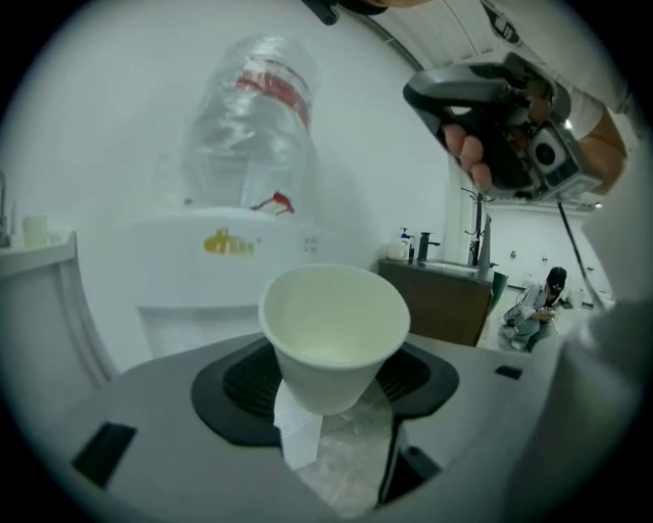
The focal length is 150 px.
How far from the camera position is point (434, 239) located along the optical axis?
3.551ft

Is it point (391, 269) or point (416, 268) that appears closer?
point (416, 268)

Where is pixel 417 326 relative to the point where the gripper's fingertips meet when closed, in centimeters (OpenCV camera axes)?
(37.6, 22.6, 46.1)

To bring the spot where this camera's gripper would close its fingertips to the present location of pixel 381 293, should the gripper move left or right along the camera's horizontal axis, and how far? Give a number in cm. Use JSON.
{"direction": "right", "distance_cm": 2.1}

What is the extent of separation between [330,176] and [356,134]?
272mm

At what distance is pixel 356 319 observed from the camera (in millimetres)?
88

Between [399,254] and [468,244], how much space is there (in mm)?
2420

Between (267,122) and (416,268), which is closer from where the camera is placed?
(267,122)

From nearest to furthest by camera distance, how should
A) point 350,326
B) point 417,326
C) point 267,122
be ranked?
1. point 350,326
2. point 267,122
3. point 417,326

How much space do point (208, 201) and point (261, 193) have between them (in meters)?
0.085

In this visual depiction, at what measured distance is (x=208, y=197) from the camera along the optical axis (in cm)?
19.1

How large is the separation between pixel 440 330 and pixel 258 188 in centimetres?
73.6

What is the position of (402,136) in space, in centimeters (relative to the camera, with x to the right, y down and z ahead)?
(45.5, -75.4, 72.9)

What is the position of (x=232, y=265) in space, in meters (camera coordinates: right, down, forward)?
(-0.103, 0.005, 0.152)

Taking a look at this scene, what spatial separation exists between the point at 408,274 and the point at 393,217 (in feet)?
1.034

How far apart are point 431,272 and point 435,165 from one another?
3.423 ft

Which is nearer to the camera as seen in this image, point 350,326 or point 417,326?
point 350,326

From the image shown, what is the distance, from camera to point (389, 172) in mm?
693

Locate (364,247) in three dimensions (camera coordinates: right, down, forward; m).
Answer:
(0.164, -0.057, 0.664)

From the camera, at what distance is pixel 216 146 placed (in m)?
0.154

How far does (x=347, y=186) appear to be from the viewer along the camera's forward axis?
571mm

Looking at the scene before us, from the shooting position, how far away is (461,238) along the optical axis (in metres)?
2.106

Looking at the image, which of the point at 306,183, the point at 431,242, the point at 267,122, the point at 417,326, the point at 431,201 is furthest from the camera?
the point at 431,201

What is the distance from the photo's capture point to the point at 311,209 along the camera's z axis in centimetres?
50.8

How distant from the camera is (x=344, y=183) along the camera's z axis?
0.561 meters

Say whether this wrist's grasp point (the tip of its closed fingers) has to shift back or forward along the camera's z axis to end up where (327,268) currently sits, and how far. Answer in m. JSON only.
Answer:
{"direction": "back", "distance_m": 0.024}

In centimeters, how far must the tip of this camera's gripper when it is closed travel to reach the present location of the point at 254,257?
11.9
